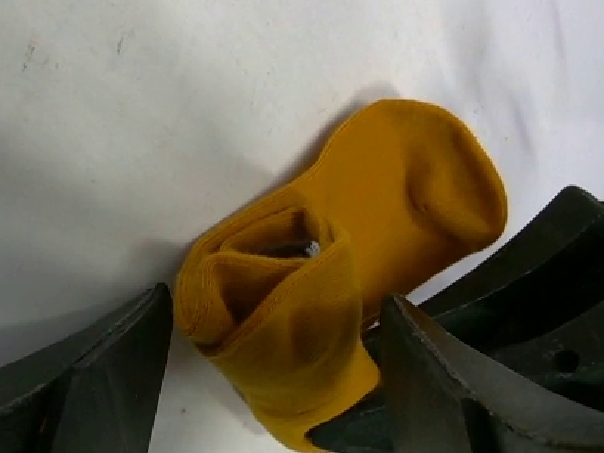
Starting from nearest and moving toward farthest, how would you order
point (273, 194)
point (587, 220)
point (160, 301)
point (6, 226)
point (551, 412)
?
point (551, 412) < point (6, 226) < point (160, 301) < point (273, 194) < point (587, 220)

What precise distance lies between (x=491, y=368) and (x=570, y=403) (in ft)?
0.049

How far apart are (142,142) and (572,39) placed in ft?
1.224

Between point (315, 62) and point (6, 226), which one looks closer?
point (6, 226)

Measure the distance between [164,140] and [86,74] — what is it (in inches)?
1.04

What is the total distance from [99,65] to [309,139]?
0.081 metres

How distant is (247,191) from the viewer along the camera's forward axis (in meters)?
0.170

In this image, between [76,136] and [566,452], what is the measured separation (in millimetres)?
108

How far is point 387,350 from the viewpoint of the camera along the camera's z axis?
0.460 ft

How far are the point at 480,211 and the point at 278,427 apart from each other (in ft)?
0.360

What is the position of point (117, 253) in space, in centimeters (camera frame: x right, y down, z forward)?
(-4.4, 0.6, 13.8)

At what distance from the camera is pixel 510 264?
20.4 centimetres

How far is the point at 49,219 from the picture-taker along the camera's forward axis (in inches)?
4.78

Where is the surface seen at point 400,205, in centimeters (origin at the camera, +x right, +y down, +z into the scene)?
(3.6, -0.8, 21.4)

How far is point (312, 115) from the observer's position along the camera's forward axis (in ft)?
0.614

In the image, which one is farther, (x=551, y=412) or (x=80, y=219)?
(x=80, y=219)

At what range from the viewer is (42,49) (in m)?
0.112

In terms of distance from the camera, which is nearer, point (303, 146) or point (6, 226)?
point (6, 226)

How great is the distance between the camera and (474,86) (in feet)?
0.944

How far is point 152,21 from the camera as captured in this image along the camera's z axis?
130mm

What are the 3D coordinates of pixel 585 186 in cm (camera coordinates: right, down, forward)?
(28.0, -3.9, 57.1)

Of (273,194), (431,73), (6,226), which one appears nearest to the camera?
(6,226)

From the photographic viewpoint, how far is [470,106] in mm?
289
